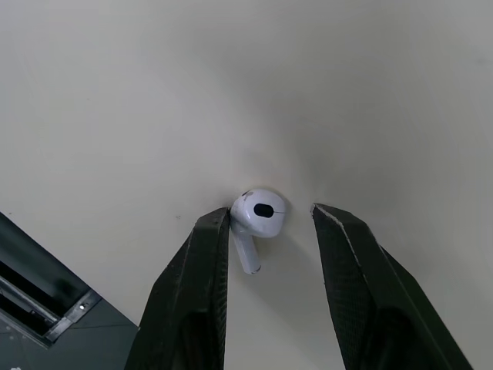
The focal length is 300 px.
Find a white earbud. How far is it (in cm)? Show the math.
Location: (259, 217)
Opposite edges: (237, 251), (271, 190)
Size in pixels = sqrt((271 - 237)**2 + (251 - 190)**2) = 70 px
Real size ~ 2.5 cm
Distance = focal length * real size / size in pixels = 300 * 2.5 / 70 = 10.7 cm
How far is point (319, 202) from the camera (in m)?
0.11
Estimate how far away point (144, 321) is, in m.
0.06
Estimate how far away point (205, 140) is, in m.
0.10
